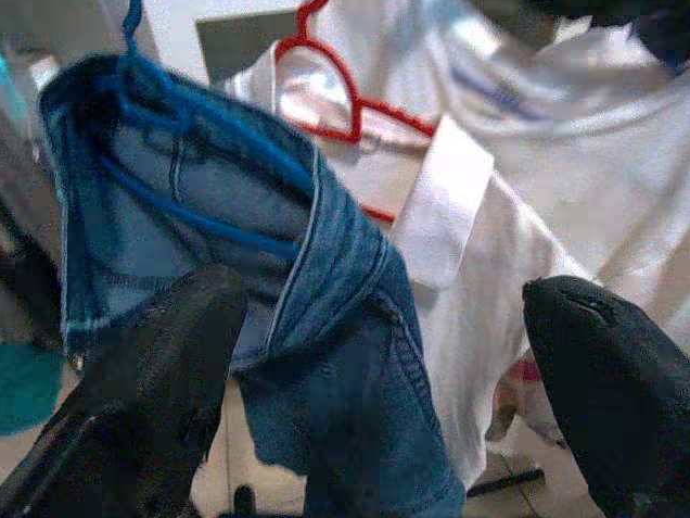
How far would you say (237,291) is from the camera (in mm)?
93

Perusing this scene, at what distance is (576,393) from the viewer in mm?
81

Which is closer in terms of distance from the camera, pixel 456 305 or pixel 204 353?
pixel 204 353

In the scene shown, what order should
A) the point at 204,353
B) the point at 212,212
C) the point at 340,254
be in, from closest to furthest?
the point at 204,353
the point at 340,254
the point at 212,212

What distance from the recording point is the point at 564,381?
8.5 centimetres

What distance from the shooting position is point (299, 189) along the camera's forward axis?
0.206 metres

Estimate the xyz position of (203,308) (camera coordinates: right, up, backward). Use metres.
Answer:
(-0.025, -0.009, -0.078)

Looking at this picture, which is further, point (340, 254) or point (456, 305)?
point (456, 305)

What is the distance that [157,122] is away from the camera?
0.253 metres

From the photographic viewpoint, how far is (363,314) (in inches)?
8.69

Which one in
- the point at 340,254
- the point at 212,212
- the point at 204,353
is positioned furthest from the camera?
the point at 212,212

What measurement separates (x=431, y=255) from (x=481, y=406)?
134 mm

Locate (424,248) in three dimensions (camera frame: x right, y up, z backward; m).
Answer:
(0.044, 0.006, -0.245)

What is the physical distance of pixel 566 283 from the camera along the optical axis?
0.089m

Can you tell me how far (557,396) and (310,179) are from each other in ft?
0.432

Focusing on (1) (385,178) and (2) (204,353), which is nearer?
(2) (204,353)

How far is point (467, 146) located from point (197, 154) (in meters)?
0.148

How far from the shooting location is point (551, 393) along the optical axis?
0.090 m

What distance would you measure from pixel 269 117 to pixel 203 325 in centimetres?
15.9

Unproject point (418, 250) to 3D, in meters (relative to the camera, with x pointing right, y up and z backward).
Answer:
(0.041, 0.005, -0.247)

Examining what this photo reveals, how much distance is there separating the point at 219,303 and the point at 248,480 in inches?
36.57

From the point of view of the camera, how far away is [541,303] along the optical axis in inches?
3.69

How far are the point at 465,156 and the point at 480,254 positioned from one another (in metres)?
0.056
